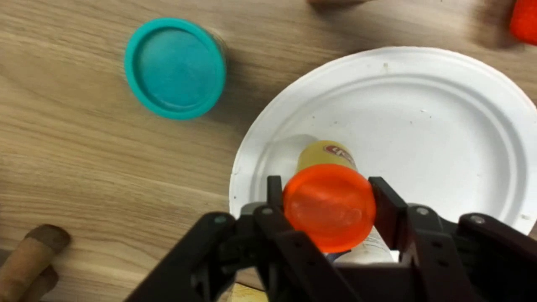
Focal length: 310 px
farther object (the white plate | the teal-lidded tub): the white plate
Distance (the teal-lidded tub near [175, 69], the white plate near [427, 139]): 17.3cm
the teal-lidded tub breadth: 5.1cm
